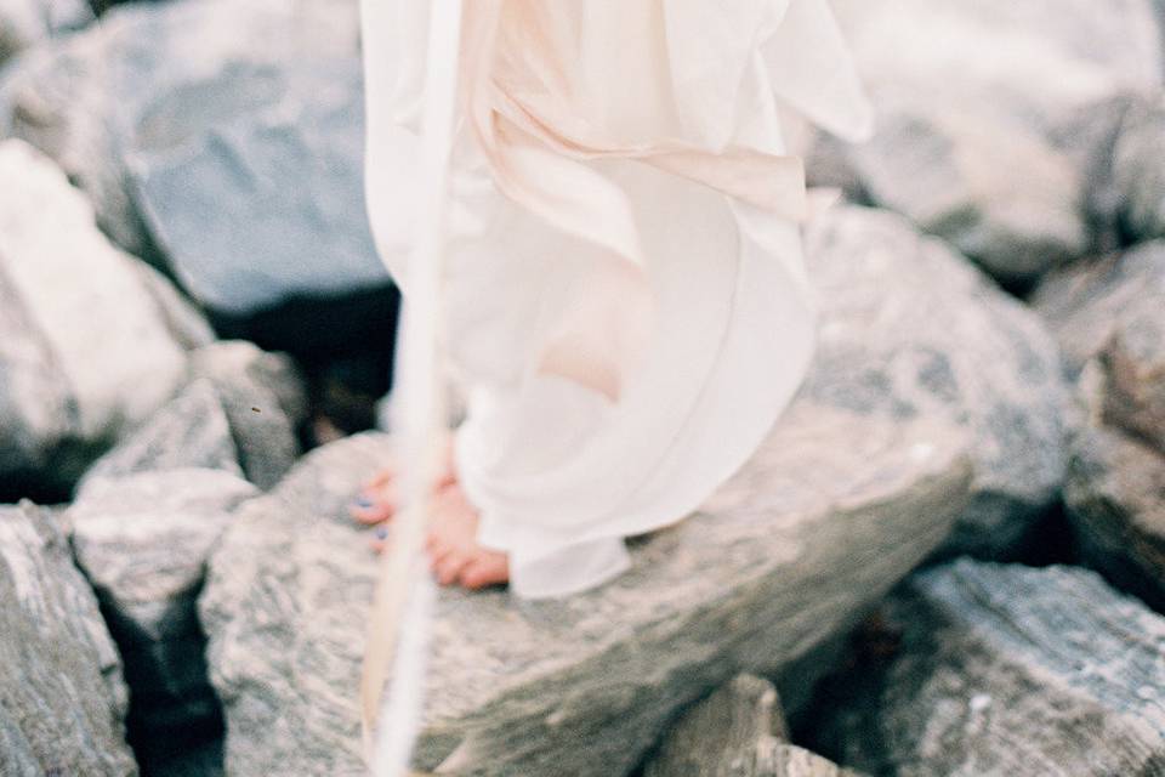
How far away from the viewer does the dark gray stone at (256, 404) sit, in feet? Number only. 5.5
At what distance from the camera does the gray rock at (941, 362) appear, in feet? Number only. 5.6
